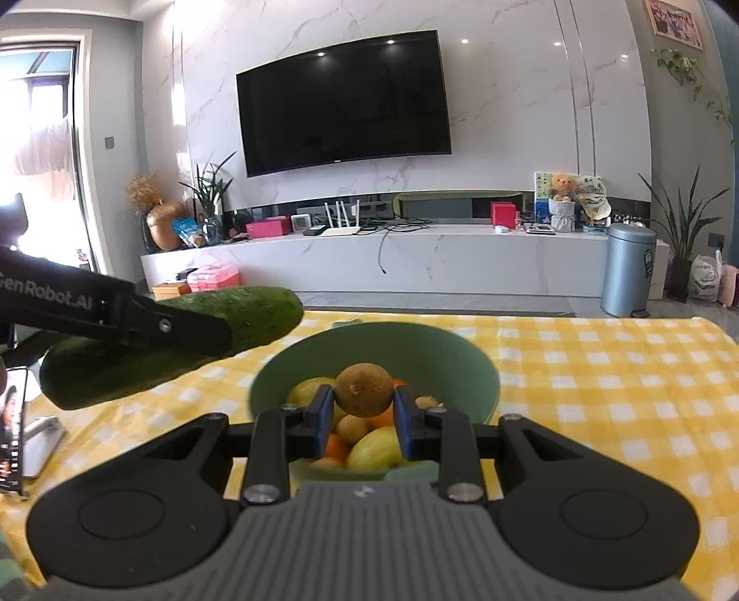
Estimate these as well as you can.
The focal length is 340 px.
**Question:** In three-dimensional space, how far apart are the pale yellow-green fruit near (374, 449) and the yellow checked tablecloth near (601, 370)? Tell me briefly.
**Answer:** It's about 0.307 meters.

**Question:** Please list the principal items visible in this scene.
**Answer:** Bowl of fruit, tablecloth, television, plants, bin

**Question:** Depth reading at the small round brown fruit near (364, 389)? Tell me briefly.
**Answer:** I'd say 0.137 meters.

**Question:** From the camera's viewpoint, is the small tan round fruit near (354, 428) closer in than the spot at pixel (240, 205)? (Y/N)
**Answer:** Y

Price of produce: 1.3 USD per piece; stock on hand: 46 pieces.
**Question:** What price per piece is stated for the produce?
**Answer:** 1.3 USD per piece

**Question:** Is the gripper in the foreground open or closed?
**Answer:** The gripper is closed around a round brown object.

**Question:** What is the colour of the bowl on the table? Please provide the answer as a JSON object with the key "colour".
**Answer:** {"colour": "green"}

